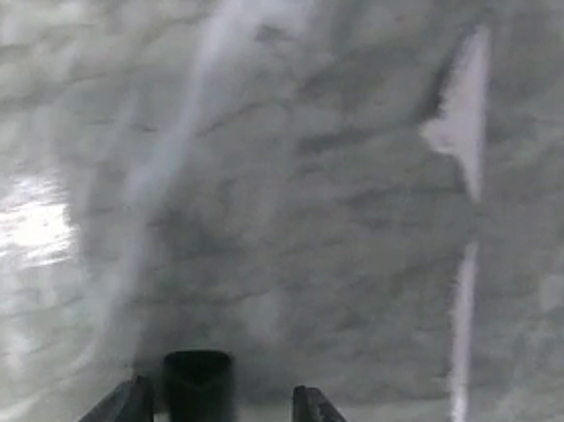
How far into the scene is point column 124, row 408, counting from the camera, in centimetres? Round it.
12 centimetres
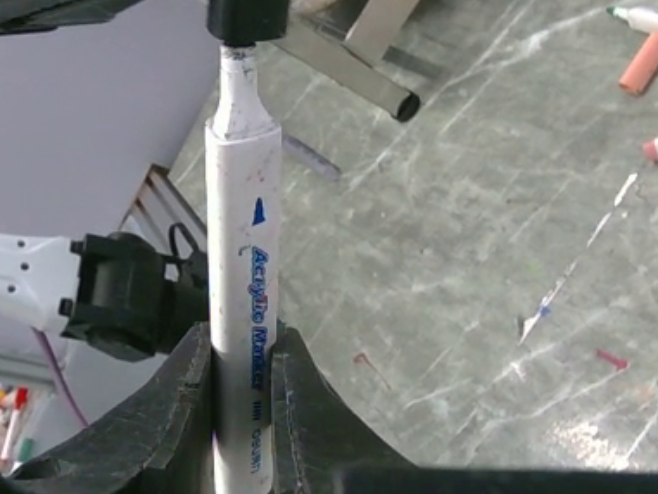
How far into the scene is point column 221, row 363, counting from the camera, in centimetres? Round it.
13 centimetres
